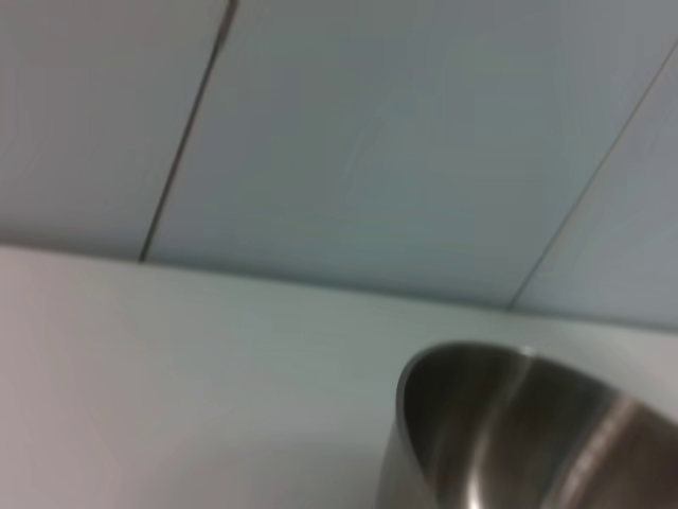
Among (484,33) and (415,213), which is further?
(415,213)

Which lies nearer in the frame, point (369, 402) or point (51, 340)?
point (51, 340)

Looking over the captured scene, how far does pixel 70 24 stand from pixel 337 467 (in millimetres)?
305

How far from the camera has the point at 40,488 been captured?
0.917 feet

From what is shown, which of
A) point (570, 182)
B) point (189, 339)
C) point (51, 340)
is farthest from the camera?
point (570, 182)

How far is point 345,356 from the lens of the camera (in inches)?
19.29

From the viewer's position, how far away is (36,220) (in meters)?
0.444

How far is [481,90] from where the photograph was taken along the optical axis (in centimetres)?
51.6

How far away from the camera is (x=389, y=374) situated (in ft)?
1.617

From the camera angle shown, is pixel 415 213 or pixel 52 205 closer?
pixel 52 205

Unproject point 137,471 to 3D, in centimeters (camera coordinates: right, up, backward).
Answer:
(-9.2, -10.2, -30.9)

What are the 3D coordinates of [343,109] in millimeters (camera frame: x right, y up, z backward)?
(9, 109, -479)

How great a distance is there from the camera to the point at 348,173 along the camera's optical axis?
50.6cm

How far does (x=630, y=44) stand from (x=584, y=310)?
305 mm

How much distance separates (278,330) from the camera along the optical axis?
482mm

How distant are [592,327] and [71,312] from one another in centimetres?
59.6

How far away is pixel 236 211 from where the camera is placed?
0.488 meters

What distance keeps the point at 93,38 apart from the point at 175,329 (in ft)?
0.621

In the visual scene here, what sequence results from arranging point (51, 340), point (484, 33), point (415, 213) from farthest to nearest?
point (415, 213) > point (484, 33) > point (51, 340)

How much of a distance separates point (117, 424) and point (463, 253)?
1.210 feet

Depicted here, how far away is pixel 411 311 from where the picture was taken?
1.986 feet

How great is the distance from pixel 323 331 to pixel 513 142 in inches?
9.07

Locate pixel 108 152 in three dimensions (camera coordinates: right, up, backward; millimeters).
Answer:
(-150, 71, -437)
